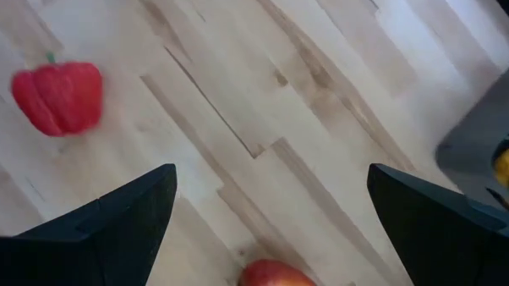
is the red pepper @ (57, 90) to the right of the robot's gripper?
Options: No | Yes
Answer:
No
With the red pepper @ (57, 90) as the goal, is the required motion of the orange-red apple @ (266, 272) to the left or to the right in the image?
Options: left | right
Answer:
left
